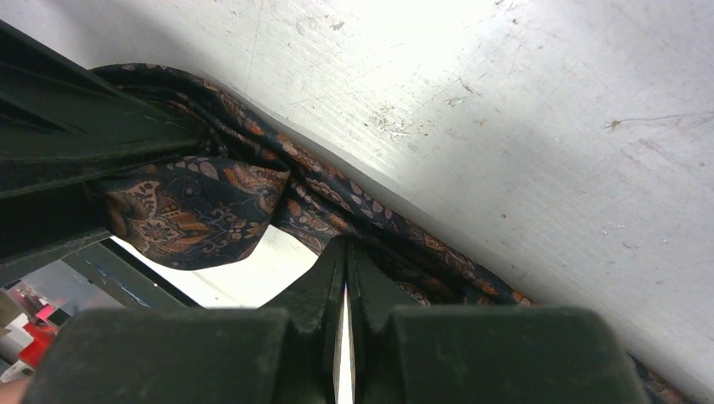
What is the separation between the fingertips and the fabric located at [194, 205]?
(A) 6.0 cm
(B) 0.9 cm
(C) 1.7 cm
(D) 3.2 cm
A

